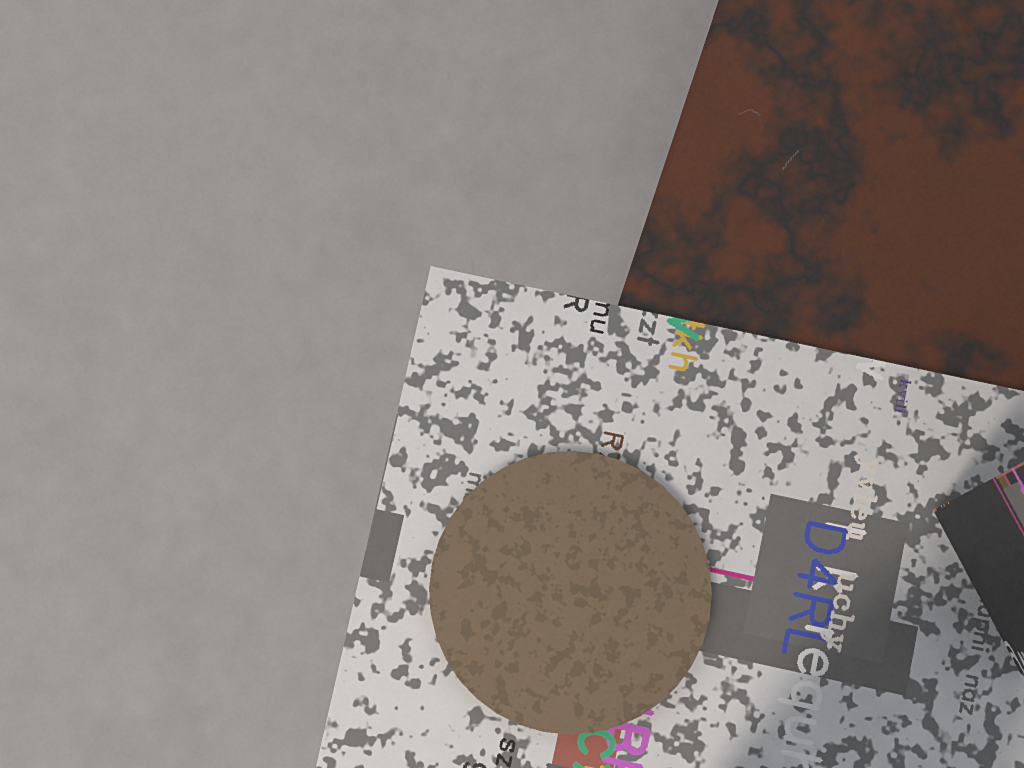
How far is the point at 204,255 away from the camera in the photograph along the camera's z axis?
1.377 m

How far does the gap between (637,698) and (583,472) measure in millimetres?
72

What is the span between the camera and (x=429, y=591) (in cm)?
64.4

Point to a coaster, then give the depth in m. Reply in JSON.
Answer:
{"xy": [570, 592], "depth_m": 0.643}

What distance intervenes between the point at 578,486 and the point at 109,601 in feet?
2.481

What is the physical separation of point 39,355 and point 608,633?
2.653 feet

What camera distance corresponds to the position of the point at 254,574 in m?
1.343

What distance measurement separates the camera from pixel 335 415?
4.457 feet

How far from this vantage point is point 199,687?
1332 millimetres

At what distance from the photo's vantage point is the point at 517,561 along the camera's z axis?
64.5 cm

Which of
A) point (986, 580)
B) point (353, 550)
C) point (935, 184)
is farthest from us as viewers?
point (353, 550)

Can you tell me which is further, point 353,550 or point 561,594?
point 353,550

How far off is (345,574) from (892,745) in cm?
73.9

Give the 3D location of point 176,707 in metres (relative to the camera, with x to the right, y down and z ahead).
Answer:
(-0.215, 0.207, 1.330)

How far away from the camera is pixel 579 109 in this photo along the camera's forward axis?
1388mm

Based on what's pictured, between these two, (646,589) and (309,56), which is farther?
(309,56)

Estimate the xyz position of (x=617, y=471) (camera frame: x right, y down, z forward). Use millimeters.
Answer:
(33, 27, 649)

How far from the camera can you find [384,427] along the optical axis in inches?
53.41
